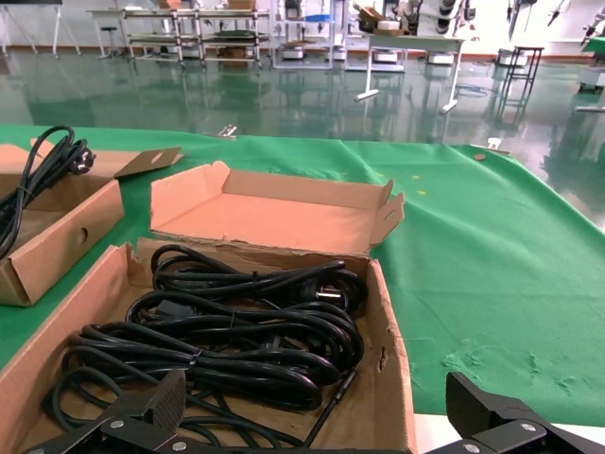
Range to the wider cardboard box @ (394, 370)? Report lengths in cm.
Maybe 22.4cm.
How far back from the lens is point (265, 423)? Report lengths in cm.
About 25.0cm from the camera.
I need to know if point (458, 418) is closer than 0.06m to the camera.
No.
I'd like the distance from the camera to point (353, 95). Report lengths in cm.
It's about 370.0cm away.
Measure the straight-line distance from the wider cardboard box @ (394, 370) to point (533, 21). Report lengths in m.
Best guess: 5.114m.
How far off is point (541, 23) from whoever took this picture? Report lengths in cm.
Looks like 403.6cm.
